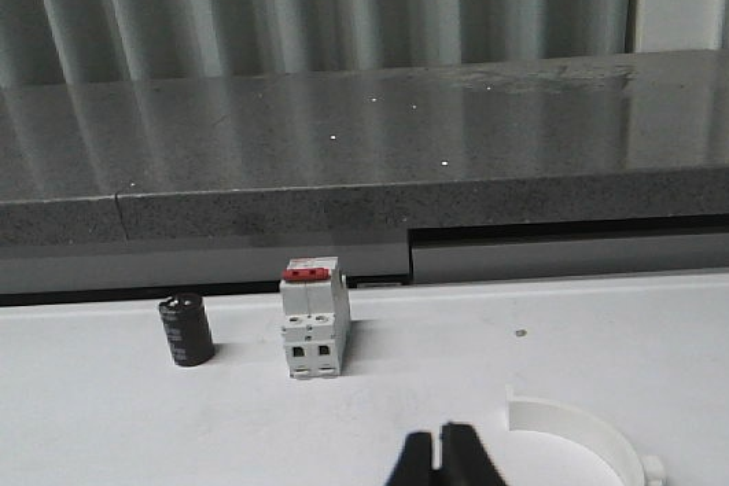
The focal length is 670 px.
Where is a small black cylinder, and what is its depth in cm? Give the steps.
Position in the image: (181, 312)
Opposite edges: (177, 294), (197, 364)
Size in pixels = sqrt((197 - 177)**2 + (364 - 294)**2) = 73 px
Actual size ~ 5.3 cm
Distance = focal length * actual size / size in pixels = 670 * 5.3 / 73 = 48.6 cm
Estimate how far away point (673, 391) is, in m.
0.43
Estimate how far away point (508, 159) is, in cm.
57.0
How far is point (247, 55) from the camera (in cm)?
105.6
